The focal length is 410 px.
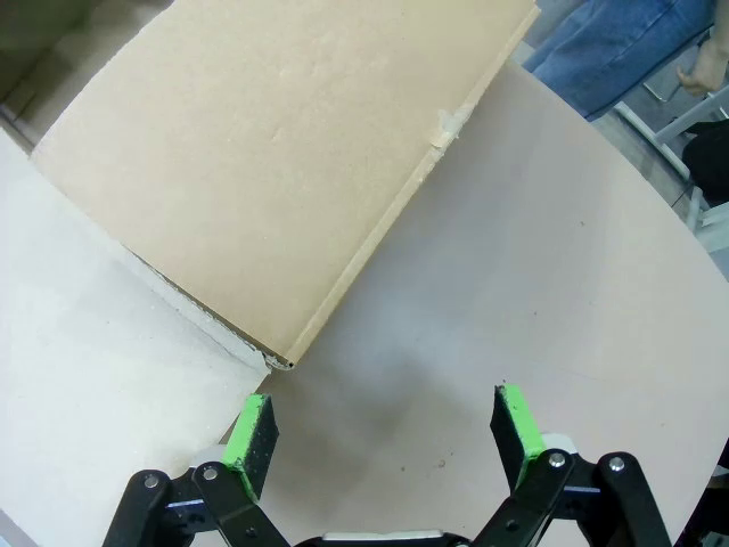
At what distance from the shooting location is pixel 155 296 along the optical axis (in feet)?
0.48

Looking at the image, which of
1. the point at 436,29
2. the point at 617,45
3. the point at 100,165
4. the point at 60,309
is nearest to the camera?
the point at 100,165

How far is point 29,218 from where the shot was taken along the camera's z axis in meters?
0.14

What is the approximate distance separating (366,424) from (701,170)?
74.53 inches

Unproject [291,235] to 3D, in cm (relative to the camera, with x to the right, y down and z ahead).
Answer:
(-2.6, -1.6, 14.3)

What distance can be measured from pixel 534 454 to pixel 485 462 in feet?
0.59

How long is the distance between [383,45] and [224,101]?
0.07 meters

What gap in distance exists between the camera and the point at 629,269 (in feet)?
0.96

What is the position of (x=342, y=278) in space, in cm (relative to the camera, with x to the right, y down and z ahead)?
(-0.8, -0.1, 15.1)

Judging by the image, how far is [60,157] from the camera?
4.23 inches

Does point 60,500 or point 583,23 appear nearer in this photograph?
point 60,500

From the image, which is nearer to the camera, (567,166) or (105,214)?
(105,214)

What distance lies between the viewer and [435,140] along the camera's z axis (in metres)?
0.17

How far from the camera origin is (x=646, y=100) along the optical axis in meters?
1.40

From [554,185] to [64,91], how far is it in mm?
404

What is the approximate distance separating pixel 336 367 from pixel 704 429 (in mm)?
361

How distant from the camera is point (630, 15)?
51.0 cm

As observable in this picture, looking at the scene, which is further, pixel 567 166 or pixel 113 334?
pixel 567 166

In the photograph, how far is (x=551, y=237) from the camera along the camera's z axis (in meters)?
0.29

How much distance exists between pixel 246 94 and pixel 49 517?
185 mm

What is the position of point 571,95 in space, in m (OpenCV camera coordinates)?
(0.458, -0.416, 0.776)

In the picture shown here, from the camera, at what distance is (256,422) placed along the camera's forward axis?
0.395ft

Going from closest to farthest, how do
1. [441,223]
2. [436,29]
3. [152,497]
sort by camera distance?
1. [152,497]
2. [436,29]
3. [441,223]
